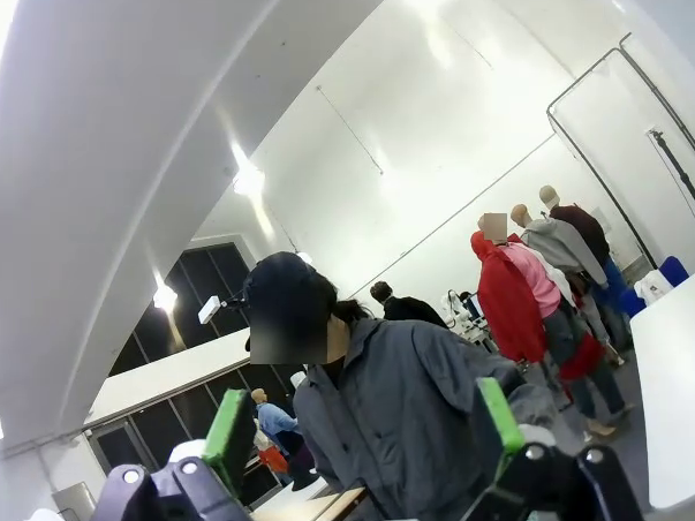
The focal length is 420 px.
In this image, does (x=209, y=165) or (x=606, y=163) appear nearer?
(x=209, y=165)

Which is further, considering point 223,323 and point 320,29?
point 223,323

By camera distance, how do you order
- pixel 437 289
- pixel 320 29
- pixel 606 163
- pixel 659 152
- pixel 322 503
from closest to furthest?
pixel 322 503, pixel 659 152, pixel 320 29, pixel 606 163, pixel 437 289

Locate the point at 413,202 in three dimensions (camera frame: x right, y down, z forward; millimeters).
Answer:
(973, -865, 6085)

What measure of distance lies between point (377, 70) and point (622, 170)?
4194 mm

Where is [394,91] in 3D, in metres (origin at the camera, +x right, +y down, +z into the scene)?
(0.708, -2.534, 5.873)

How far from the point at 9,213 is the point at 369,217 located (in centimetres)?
537.2

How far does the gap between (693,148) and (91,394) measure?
641.4 centimetres

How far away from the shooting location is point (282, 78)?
1921 mm

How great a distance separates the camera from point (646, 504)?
1230 mm

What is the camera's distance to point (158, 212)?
7.171 ft

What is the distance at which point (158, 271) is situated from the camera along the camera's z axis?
105.83 inches

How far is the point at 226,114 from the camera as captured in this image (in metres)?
1.89

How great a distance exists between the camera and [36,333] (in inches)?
94.33

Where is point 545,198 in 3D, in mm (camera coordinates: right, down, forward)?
(1651, -523, 3180)

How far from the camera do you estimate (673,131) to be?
2.44 meters

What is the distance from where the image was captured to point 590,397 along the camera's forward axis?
2128 millimetres

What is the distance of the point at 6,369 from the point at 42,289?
3.990 feet

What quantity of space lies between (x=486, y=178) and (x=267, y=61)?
4356 mm

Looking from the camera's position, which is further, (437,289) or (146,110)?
(437,289)

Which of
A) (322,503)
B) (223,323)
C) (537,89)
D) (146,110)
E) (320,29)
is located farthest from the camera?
(223,323)

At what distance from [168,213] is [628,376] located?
10.661 feet

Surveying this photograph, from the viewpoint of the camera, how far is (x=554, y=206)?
123.62 inches
